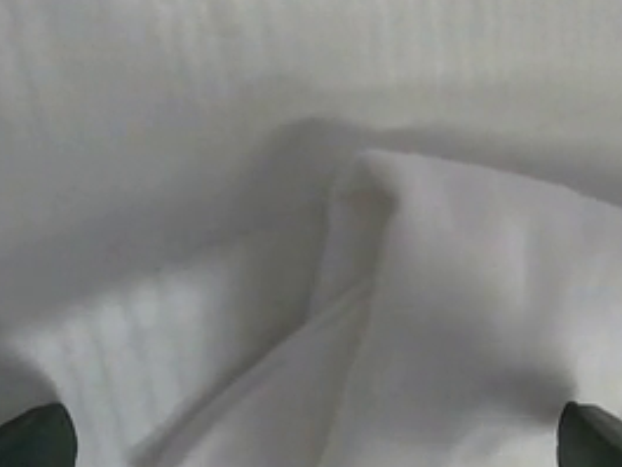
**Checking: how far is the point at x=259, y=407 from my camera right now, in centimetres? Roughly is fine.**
16 centimetres

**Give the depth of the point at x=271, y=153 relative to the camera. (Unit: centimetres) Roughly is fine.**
15 centimetres

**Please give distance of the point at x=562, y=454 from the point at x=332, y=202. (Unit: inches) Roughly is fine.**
2 inches

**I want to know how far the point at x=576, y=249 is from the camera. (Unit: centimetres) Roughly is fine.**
15 centimetres

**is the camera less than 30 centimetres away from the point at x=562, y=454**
yes

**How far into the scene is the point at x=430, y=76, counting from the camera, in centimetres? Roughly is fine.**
16 centimetres

